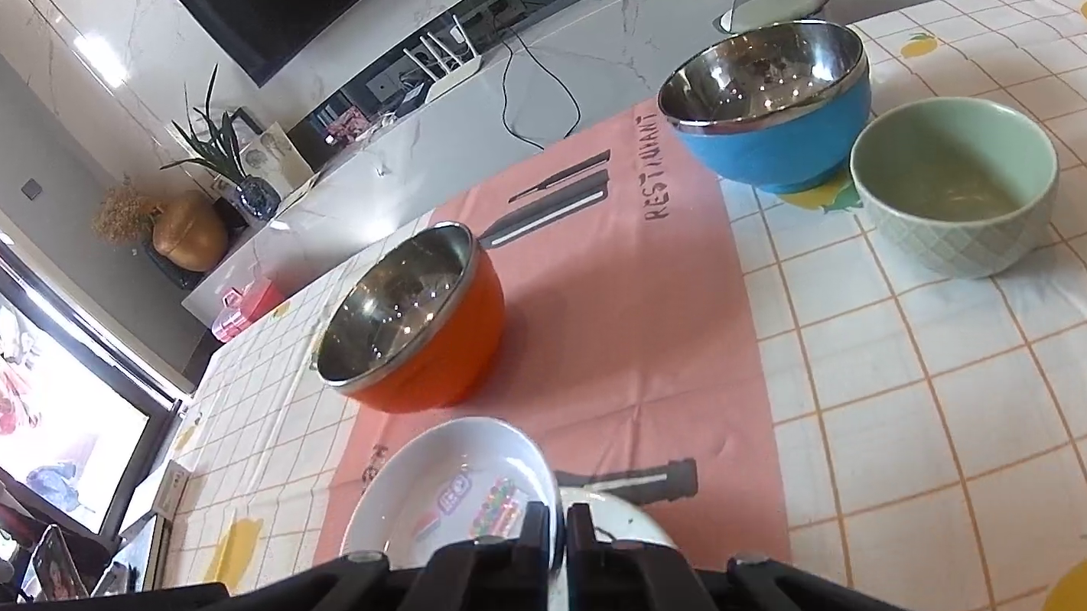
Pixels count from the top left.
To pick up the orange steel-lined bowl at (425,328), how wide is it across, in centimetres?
Roughly 10.8 centimetres.
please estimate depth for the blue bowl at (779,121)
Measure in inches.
Roughly 9.5 inches.
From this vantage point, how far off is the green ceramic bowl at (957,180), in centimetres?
Roughly 21.8 centimetres.
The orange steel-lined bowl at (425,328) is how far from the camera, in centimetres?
Roughly 28.5 centimetres.
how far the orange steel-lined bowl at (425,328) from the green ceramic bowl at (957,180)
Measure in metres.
Roughly 0.279 metres.
